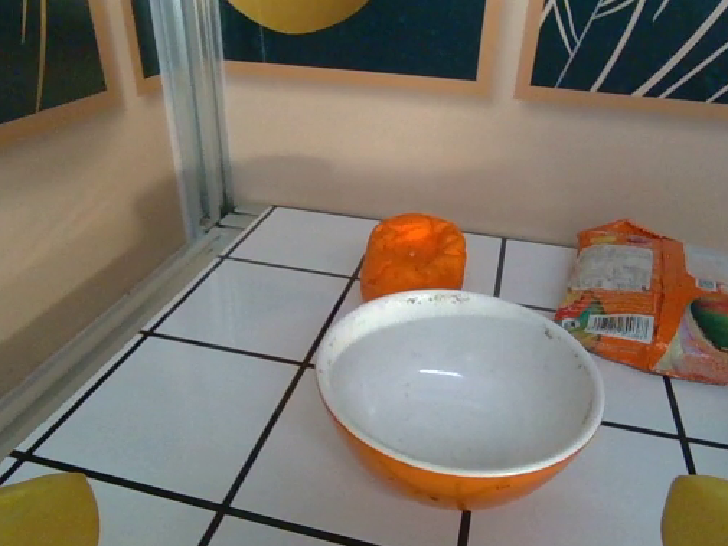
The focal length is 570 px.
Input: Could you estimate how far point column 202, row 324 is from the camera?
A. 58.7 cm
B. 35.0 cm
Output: B.
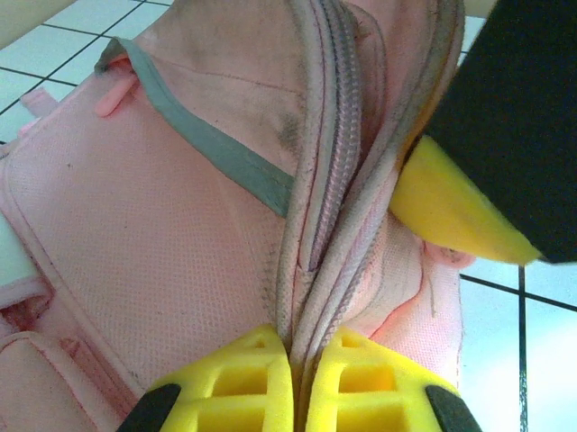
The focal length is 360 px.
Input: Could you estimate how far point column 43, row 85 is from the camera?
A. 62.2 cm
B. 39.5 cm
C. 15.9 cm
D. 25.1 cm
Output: B.
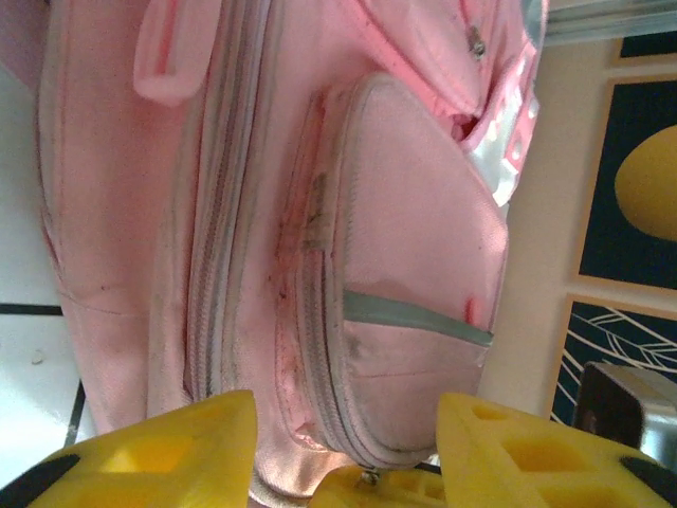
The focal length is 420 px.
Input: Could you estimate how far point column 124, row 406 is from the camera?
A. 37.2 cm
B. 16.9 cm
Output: B.
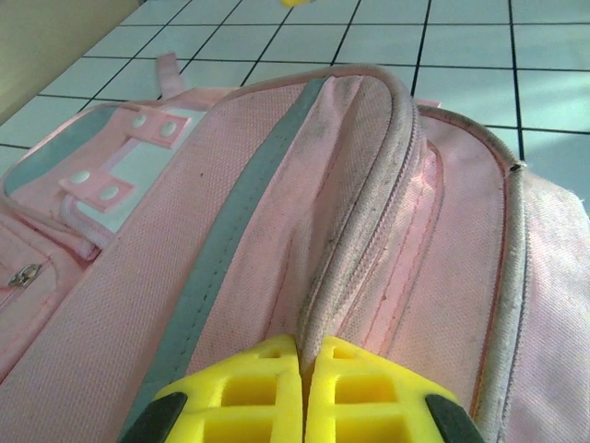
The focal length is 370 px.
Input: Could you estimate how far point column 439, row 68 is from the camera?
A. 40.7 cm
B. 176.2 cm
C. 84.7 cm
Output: A.
